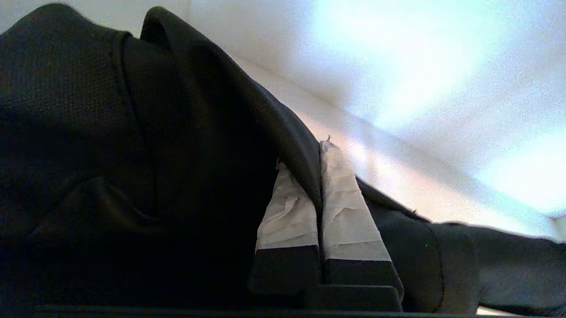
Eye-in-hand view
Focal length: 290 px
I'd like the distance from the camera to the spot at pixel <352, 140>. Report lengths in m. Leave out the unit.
0.419
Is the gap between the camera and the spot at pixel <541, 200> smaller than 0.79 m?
yep
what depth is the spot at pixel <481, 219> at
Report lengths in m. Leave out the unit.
0.450
